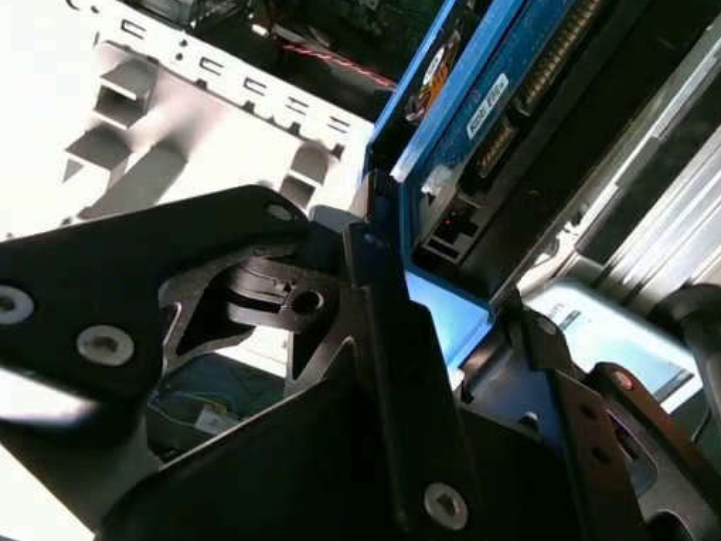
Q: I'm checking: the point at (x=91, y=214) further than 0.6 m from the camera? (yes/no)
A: no
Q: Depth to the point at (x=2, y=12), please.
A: 0.433 m
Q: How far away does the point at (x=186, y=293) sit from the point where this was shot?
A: 0.091 m
